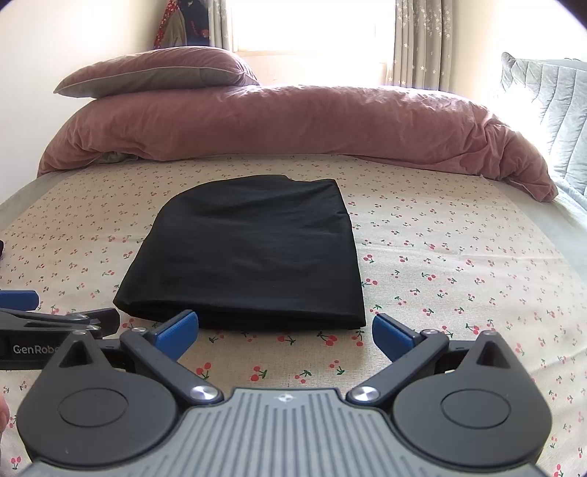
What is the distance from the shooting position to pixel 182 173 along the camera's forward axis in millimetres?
566

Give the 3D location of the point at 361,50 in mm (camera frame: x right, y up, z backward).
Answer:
(597, 1747, -1833)

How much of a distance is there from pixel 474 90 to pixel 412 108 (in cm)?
172.8

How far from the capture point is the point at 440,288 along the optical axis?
298 millimetres

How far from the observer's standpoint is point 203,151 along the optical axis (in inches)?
24.25

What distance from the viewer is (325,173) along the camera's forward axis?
57.1 cm

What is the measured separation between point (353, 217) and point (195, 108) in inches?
18.39

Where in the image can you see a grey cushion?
(550,109)

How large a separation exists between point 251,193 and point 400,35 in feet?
7.640

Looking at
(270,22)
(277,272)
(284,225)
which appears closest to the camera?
(277,272)

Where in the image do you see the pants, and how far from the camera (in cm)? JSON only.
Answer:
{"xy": [249, 250], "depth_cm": 30.4}

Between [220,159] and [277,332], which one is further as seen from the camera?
[220,159]

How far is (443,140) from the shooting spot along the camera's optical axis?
0.624 metres

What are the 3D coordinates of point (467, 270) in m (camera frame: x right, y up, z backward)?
(0.243, -0.024, -0.323)

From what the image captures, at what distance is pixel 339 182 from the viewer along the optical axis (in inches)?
20.91

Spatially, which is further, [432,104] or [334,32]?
[334,32]

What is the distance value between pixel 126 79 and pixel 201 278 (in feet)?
2.469

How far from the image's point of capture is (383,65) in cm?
188.6

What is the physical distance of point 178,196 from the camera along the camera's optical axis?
0.378 meters
